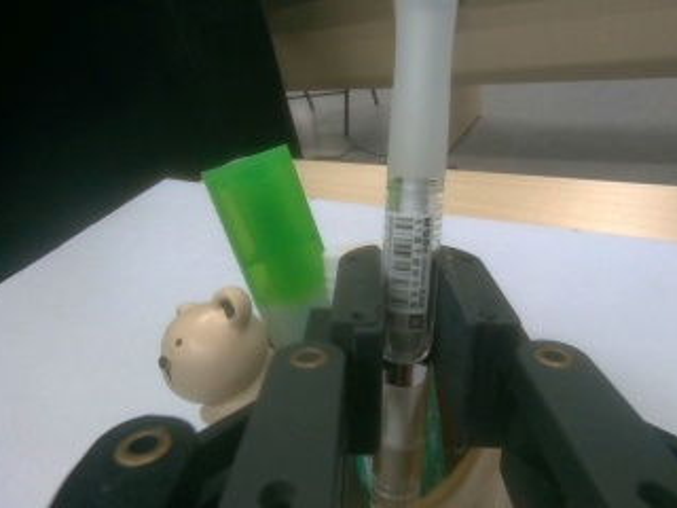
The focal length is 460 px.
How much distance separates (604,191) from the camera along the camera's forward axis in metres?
0.32

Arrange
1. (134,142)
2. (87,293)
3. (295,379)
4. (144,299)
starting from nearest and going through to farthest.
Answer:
(295,379), (144,299), (87,293), (134,142)

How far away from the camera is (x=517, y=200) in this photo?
33.6 centimetres

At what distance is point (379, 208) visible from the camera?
0.34 m

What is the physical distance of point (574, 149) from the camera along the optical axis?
156.5cm

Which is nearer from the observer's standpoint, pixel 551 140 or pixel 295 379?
pixel 295 379

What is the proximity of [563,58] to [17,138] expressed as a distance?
1.29 metres

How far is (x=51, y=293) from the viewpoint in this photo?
34.6 centimetres

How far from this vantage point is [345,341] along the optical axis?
7.7cm

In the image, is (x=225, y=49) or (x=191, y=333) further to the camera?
(x=225, y=49)

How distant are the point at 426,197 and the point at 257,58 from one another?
1.14 meters

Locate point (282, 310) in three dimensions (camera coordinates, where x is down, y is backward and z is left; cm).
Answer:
(1.5, -12.3, 1.5)

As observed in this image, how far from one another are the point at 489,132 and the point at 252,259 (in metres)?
1.87

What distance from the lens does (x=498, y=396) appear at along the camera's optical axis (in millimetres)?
76

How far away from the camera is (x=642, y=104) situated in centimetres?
171.9

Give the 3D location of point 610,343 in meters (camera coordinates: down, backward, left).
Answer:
(0.040, -0.196, -0.121)

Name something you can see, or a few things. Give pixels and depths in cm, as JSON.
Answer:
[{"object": "grey-white pen", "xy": [417, 159], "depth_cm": 8.9}, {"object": "green marker", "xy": [269, 246], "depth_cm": 12.5}]

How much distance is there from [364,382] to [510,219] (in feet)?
0.89
